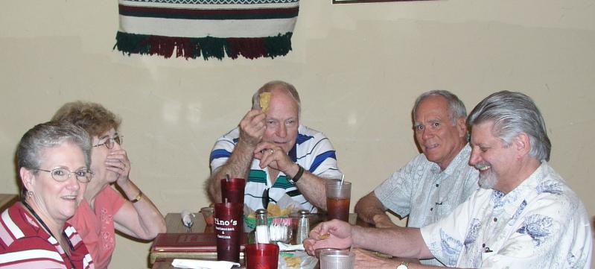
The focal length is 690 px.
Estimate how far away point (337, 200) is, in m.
2.516
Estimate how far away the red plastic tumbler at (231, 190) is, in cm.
243.9
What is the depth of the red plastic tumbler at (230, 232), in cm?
208.8
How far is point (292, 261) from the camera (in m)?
2.113
